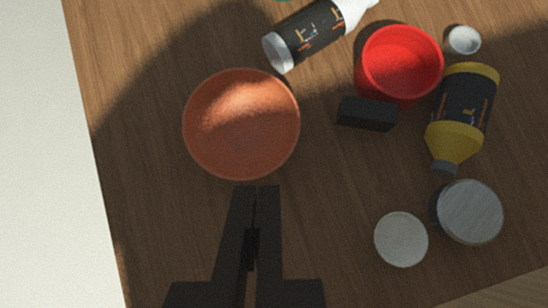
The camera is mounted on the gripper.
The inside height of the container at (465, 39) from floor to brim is 0.015 meters.
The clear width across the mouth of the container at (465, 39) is 0.041 meters.
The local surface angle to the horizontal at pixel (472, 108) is 3°.
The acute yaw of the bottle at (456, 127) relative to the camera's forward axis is 20°.
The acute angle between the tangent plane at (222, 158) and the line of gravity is 55°.
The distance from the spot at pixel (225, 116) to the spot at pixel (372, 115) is 0.202 meters.
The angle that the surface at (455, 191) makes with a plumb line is 89°.
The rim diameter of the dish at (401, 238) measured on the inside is 0.066 meters.
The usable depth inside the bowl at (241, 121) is 0.055 meters.
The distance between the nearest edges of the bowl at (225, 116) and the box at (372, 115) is 0.057 meters.
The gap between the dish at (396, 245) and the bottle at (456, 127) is 0.063 meters.
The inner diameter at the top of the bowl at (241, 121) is 0.144 meters.
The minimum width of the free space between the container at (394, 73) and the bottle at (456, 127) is 0.009 meters.
